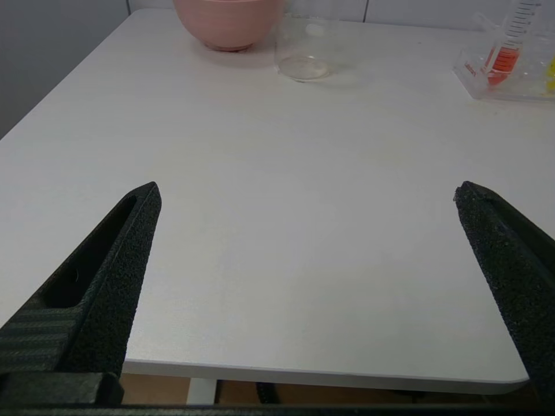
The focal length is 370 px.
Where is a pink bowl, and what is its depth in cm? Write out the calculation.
Pixel: (229, 23)
Edges: (184, 25), (273, 25)
Size in pixels = 273 − 184 = 89 px
Physical size ≈ 11.5 cm
Depth = focal length × physical size / size in pixels = 370 × 11.5 / 89 = 47.8 cm
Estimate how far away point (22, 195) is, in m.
0.298
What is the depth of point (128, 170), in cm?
32.6
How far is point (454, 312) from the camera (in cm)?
23.8
